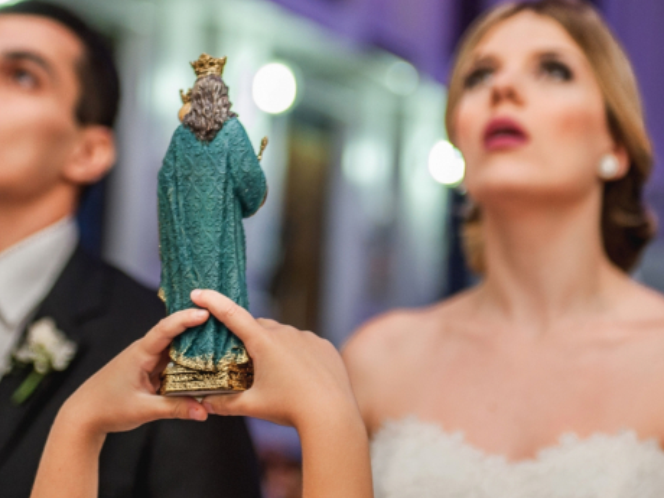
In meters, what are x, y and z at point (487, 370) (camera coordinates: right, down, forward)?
(0.47, 0.37, 3.01)

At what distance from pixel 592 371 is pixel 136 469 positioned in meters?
1.34

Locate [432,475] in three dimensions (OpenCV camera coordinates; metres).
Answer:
(0.28, 0.64, 2.78)

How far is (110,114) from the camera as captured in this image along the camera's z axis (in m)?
3.05

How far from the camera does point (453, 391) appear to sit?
2.99 metres

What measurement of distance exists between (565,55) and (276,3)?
8.32 metres

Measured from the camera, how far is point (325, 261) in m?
13.2

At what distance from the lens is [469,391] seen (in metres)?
2.97

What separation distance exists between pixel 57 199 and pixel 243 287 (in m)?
1.19

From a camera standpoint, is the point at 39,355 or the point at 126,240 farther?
the point at 126,240

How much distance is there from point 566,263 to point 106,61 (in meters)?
1.56

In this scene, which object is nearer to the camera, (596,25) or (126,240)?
(596,25)

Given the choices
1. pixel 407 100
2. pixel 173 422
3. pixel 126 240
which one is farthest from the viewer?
pixel 407 100

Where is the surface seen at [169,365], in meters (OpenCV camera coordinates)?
(-0.30, 0.22, 1.81)

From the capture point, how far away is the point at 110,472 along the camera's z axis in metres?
2.35

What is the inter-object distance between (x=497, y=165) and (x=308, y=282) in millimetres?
10073

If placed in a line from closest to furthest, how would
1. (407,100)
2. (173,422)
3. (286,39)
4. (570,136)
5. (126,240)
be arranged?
(173,422), (570,136), (126,240), (286,39), (407,100)

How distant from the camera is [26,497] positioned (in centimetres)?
234

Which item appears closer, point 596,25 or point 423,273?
point 596,25

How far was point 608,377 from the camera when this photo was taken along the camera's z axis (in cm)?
285

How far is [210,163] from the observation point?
6.10 feet

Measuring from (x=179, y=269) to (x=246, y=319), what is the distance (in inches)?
7.0

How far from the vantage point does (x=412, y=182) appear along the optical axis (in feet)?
49.9
